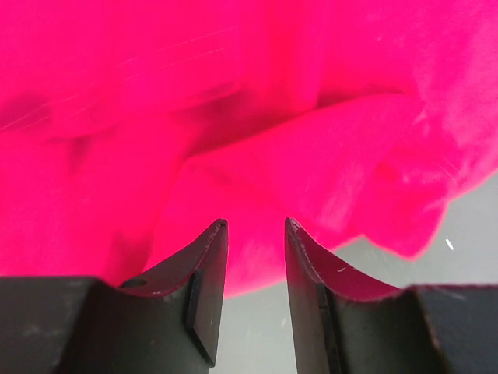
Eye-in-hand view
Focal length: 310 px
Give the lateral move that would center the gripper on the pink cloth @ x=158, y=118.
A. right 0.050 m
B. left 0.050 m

B

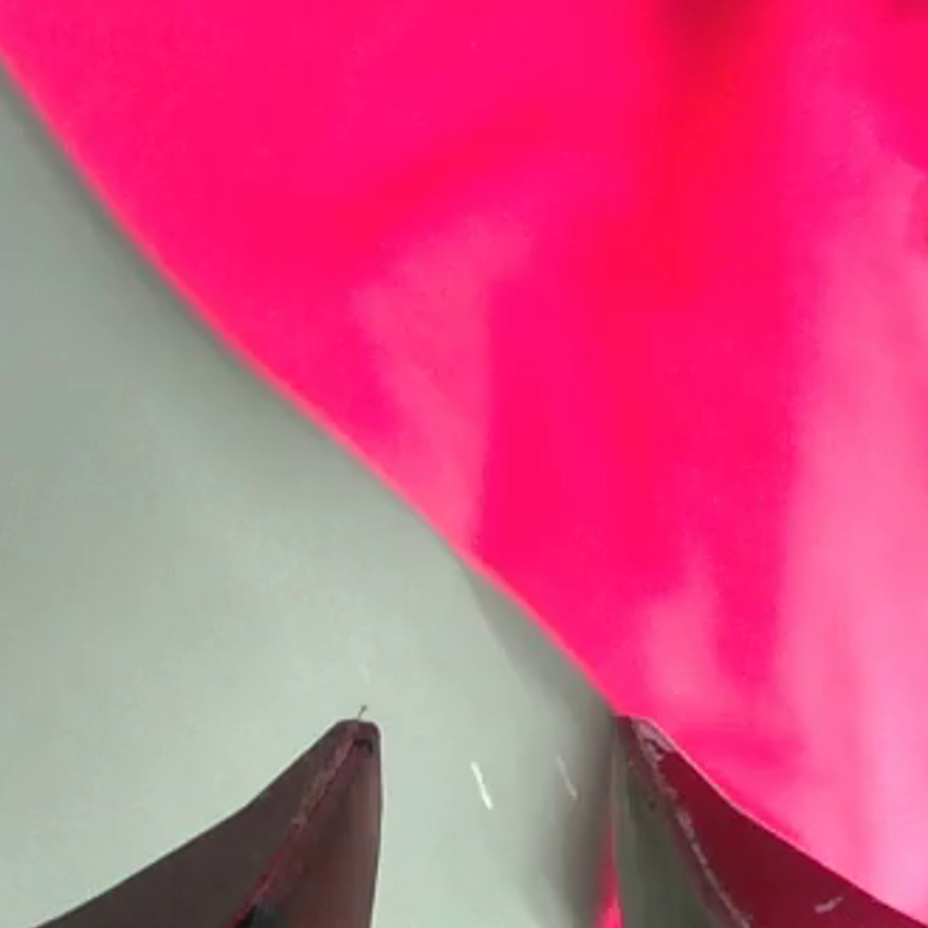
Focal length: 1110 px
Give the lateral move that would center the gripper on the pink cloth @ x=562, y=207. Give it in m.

right 0.013 m

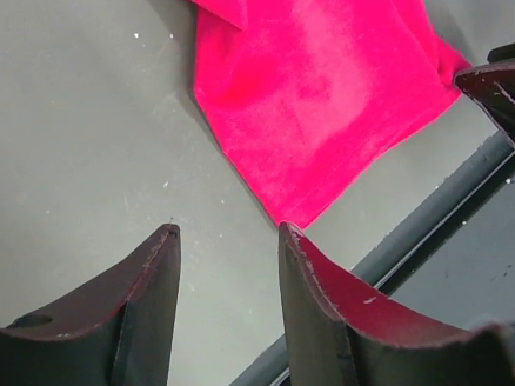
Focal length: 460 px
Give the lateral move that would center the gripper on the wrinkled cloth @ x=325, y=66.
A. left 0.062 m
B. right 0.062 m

B

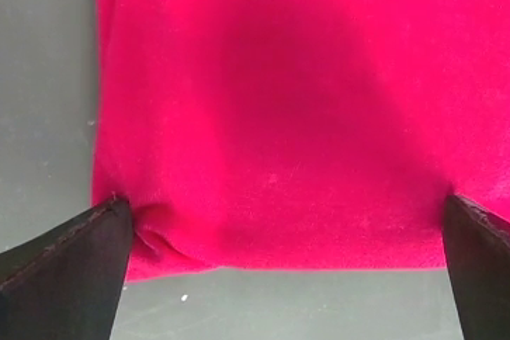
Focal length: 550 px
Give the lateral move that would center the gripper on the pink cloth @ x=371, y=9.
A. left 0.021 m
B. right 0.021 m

B

